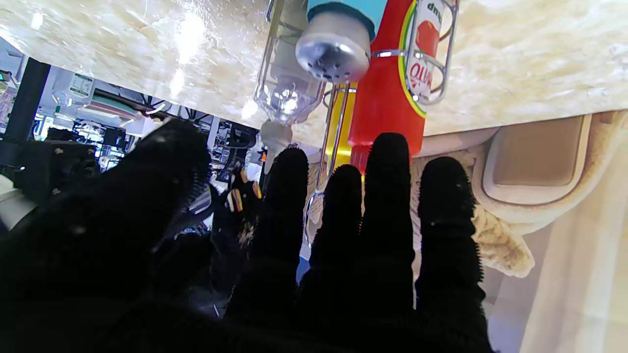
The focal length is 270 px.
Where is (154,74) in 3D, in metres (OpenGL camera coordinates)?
(-0.271, 0.185, -0.461)

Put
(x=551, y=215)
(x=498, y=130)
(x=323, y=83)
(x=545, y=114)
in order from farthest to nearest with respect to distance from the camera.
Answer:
(x=498, y=130)
(x=545, y=114)
(x=551, y=215)
(x=323, y=83)

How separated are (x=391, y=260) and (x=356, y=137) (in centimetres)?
8.5

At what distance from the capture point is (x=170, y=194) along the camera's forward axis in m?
0.066

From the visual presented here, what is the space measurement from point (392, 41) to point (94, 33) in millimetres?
410

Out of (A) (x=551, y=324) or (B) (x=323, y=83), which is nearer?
(B) (x=323, y=83)

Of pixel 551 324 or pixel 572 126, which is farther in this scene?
pixel 572 126

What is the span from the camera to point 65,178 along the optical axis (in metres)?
0.184

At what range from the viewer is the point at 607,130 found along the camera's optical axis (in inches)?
10.90

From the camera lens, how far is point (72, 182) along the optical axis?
187mm

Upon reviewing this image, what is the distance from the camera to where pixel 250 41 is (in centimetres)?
29.7

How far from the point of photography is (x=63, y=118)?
0.668 meters

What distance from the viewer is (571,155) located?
29.5cm

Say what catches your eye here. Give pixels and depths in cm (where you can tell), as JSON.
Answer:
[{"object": "red ketchup bottle", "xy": [387, 98], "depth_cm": 15.2}, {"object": "clear glass bottle", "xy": [287, 93]}, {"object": "marble table", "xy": [122, 53], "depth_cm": 40.4}, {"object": "yellow squeeze bottle", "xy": [348, 113]}, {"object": "blue-labelled shaker", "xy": [336, 44], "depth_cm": 11.4}, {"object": "wire rack", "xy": [432, 59]}]

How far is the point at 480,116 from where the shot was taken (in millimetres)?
361

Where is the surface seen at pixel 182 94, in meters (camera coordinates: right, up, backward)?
(-0.262, 0.176, -0.544)

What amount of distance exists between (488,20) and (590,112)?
0.205 metres

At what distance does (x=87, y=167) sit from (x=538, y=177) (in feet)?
1.485
